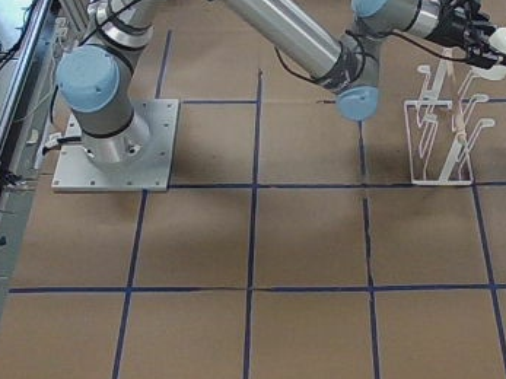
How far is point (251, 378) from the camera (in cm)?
97.8
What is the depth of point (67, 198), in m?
1.17
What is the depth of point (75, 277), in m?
1.07
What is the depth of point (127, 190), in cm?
117.8
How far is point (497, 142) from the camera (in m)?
1.23
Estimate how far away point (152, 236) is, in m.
1.12
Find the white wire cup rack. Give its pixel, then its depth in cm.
(439, 155), 120.7 cm
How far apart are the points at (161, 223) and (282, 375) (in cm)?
40.9
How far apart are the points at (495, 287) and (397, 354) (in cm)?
24.0
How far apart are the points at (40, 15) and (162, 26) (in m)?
1.33
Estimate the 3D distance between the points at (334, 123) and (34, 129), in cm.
157.9
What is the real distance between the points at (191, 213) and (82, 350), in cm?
34.1
